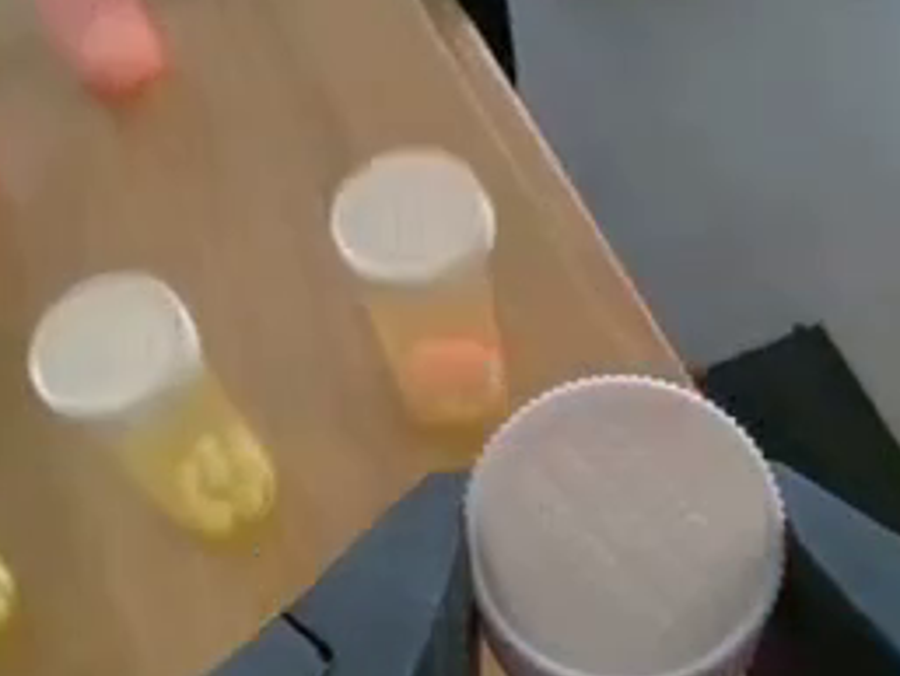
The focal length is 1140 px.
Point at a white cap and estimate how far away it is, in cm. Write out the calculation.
Position in the image: (418, 218)
Edge pixels: (340, 252), (478, 183)
Apparent size = sqrt((478 - 340)^2 + (252 - 183)^2) = 154 px
Physical size: about 2.7 cm
Distance from the camera = focal length * physical size / apparent size = 1140 * 2.7 / 154 = 20.0 cm
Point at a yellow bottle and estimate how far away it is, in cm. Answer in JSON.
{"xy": [120, 376], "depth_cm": 18.3}
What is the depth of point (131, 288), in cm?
19.2
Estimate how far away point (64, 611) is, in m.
0.224
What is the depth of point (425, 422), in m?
0.237
